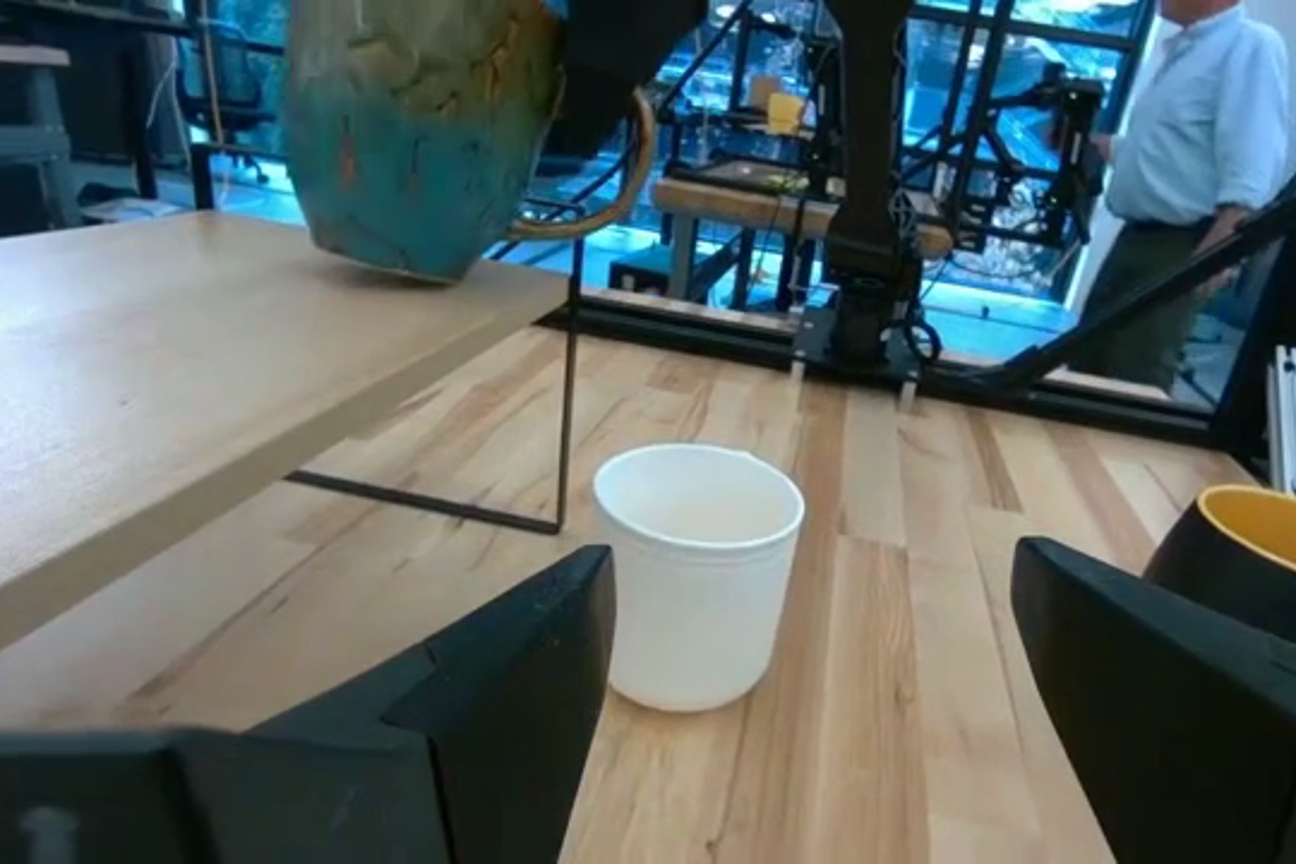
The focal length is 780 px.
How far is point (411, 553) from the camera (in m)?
0.409
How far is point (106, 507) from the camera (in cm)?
15.7
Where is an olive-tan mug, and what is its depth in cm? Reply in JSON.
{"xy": [423, 130], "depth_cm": 27.4}
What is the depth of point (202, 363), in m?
0.227
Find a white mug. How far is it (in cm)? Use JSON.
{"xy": [697, 577], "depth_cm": 28.9}
